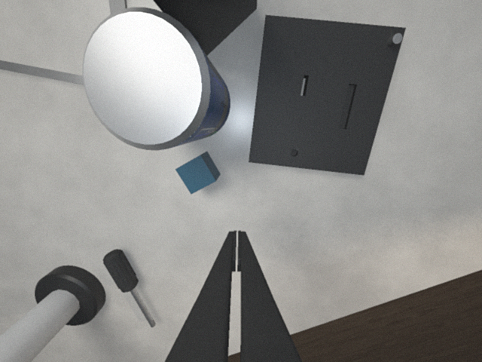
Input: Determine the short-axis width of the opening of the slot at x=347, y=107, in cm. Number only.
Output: 0.8
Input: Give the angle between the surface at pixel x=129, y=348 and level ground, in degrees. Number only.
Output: 0
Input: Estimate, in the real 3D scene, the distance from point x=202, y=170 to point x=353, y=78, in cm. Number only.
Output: 16.9
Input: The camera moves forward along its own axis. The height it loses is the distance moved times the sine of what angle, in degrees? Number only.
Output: 74
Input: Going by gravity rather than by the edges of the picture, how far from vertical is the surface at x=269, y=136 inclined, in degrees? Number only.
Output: 90
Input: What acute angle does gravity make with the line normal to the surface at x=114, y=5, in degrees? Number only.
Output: 0
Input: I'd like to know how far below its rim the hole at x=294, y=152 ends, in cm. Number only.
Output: 0.6
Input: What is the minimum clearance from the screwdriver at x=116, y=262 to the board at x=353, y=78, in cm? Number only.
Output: 20.4
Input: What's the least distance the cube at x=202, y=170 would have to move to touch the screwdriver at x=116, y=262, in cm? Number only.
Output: 13.8
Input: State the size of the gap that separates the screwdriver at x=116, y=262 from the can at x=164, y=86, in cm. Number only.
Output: 17.5
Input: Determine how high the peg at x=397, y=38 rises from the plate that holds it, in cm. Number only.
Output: 0.9
